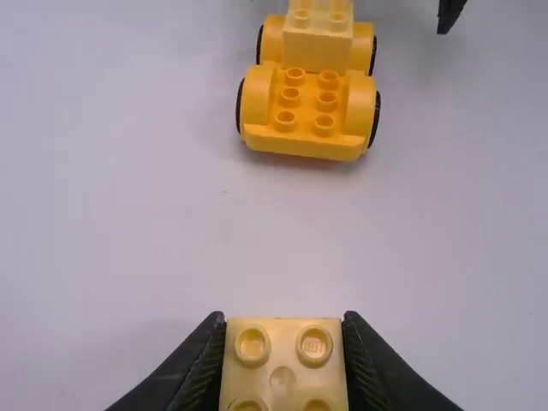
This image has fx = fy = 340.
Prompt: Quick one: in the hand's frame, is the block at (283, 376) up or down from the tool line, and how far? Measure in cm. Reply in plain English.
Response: Estimate: 0.4 cm down.

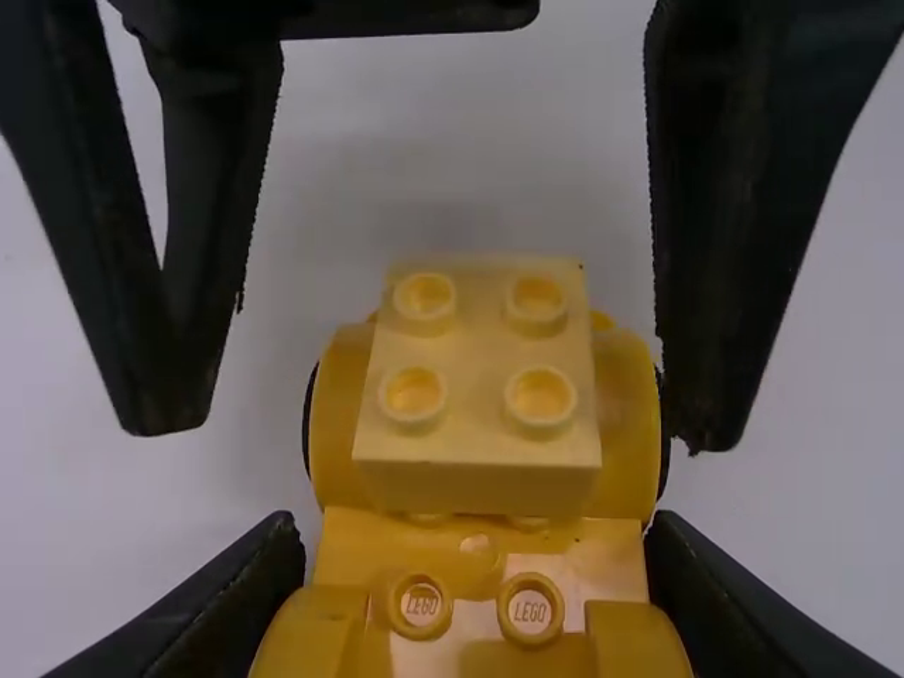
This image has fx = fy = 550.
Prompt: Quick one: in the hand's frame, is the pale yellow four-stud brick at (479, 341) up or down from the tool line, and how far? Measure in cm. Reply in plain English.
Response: Estimate: 3.7 cm up.

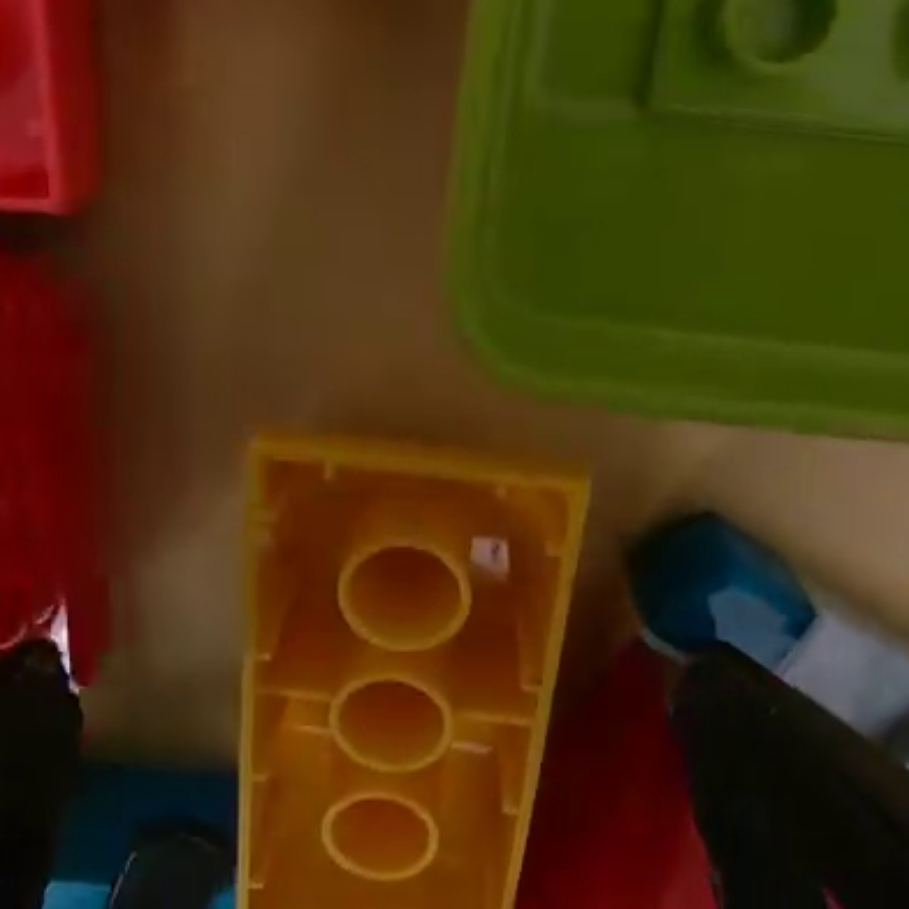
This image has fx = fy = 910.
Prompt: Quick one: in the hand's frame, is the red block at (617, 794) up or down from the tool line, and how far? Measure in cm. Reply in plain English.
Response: Estimate: 1.5 cm down.

